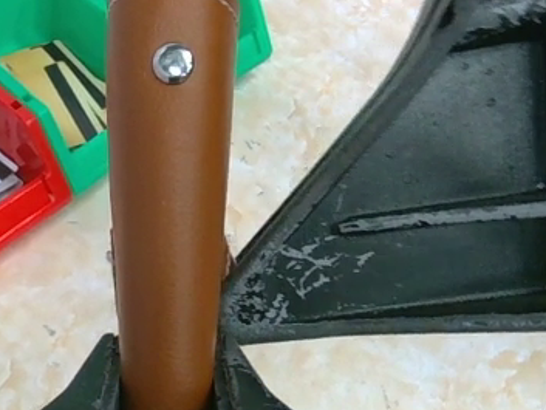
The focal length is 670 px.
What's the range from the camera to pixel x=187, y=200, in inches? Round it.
It's 4 in away.

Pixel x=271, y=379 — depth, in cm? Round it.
47 cm from the camera.

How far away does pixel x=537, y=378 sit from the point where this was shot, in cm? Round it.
The depth is 53 cm.

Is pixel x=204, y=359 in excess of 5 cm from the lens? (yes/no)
Yes

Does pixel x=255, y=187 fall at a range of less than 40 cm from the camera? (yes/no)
No

